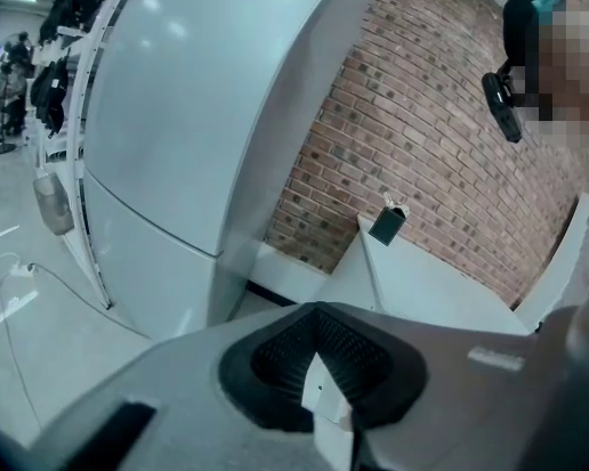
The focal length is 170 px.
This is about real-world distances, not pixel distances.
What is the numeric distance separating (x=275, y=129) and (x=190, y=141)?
146 mm

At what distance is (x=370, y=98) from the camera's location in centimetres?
58.3

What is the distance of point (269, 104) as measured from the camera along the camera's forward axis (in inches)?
7.80

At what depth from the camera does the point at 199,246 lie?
11.68 inches

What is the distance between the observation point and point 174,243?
303 millimetres

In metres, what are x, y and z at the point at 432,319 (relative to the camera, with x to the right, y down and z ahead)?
(0.305, 0.201, 0.304)

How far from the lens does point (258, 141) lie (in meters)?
0.239

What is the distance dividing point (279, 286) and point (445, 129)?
1.257 meters

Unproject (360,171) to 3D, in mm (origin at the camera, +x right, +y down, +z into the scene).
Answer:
(306, -298, 732)

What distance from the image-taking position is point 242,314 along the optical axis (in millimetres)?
947

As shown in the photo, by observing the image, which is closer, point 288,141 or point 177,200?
point 177,200

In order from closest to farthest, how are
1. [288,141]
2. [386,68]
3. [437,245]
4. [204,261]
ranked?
1. [204,261]
2. [288,141]
3. [386,68]
4. [437,245]

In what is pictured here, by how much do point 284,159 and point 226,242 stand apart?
0.319 meters

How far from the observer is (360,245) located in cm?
62.2

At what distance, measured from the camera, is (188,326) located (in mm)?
448

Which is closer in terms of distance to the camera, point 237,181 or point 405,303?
point 237,181

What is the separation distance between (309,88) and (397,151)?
55.5 centimetres

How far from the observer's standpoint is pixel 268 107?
20.2cm

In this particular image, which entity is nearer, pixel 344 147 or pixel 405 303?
pixel 405 303

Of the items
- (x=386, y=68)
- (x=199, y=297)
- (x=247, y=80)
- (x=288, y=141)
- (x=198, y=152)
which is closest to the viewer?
(x=247, y=80)

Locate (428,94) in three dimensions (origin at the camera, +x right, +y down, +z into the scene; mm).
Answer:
(611, -648, 497)

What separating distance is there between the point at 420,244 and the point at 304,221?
65.3 centimetres

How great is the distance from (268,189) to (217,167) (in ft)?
0.893
